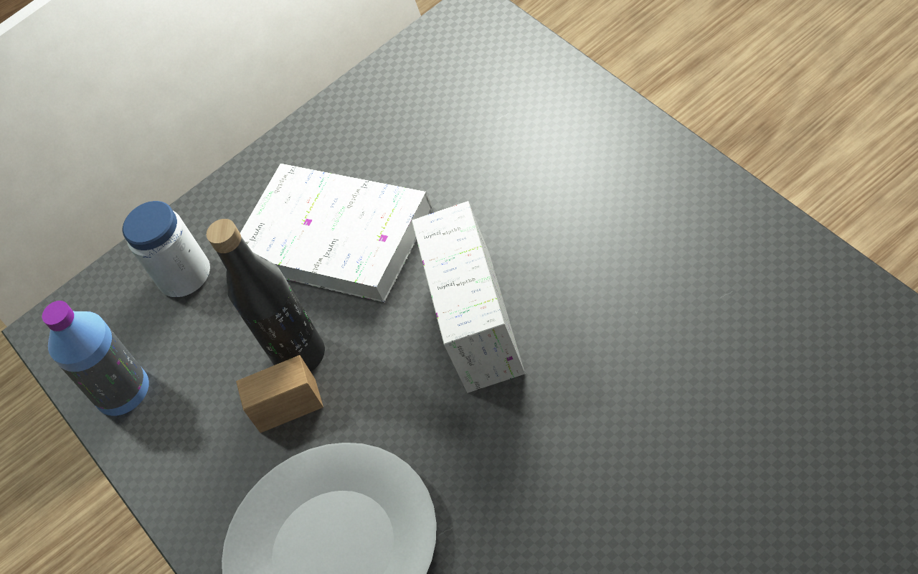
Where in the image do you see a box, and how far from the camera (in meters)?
[467, 298], 1.480 meters

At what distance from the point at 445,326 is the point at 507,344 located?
0.220 feet

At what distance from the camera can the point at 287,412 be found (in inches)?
61.24

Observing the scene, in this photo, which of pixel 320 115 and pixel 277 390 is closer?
pixel 277 390

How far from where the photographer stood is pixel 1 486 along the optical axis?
8.056 ft

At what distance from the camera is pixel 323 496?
1.500 metres

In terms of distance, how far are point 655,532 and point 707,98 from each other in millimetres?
1312

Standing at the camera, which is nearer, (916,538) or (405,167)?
(916,538)

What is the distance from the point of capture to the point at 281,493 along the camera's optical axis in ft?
4.941

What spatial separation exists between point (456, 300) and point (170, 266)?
1.215 feet

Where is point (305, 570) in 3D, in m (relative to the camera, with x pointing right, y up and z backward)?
(-0.153, -0.283, -1.456)

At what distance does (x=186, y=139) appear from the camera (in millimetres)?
2085

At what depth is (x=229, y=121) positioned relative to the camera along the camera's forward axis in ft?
6.940

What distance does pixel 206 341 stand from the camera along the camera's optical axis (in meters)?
1.661

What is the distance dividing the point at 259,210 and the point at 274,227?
0.035 metres

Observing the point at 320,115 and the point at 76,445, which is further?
the point at 76,445

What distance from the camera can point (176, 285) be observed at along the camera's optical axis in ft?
5.518

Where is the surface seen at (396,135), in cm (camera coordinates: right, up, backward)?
(-7.5, 18.4, -176.8)
